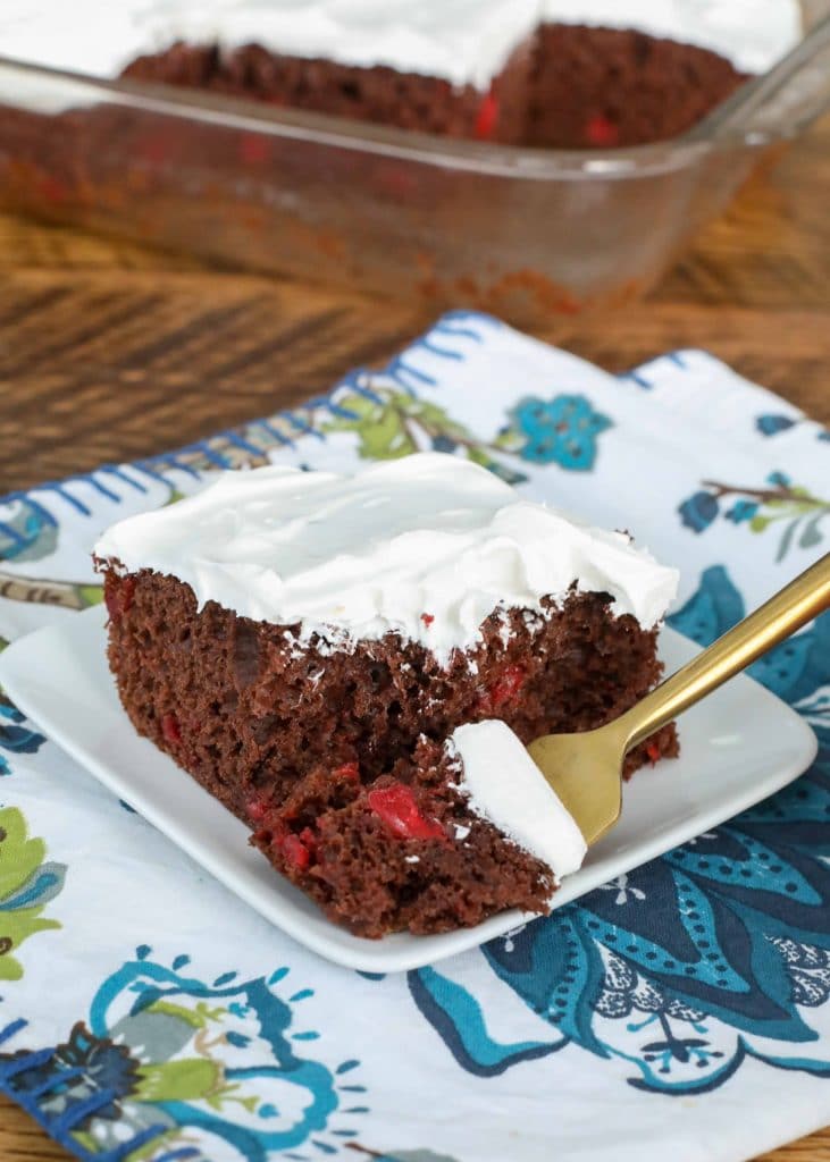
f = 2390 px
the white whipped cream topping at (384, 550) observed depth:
15 in
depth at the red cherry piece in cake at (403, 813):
14 in
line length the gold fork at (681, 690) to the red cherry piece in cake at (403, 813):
2 in
